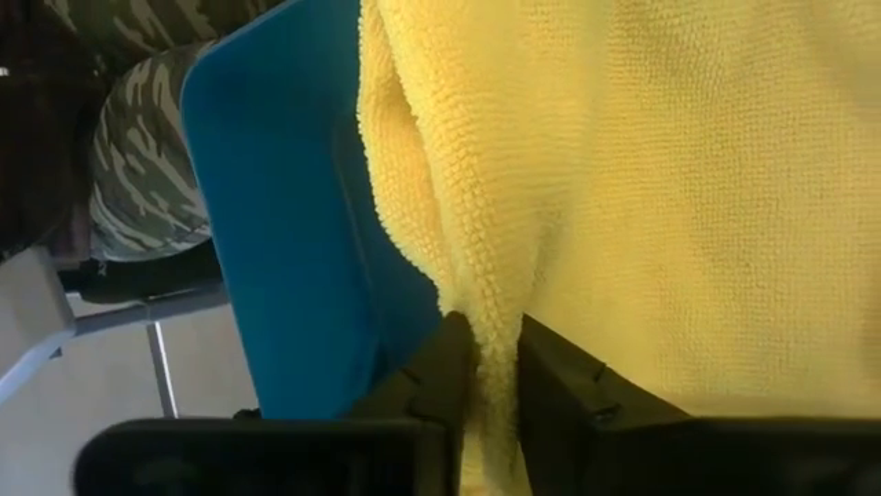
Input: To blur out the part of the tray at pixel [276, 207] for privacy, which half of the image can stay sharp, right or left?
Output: right
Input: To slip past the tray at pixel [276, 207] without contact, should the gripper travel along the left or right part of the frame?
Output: right
